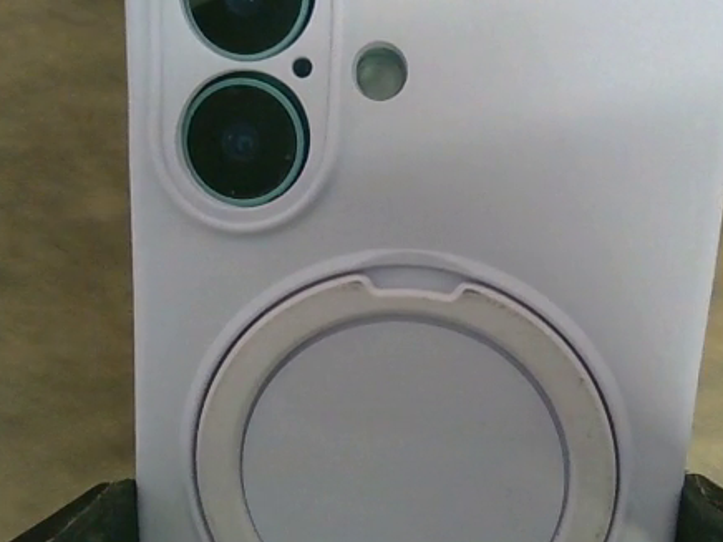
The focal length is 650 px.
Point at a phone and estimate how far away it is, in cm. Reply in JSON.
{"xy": [431, 108], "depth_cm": 7.7}
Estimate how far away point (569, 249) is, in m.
0.079
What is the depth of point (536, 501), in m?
0.082
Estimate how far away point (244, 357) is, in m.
0.080
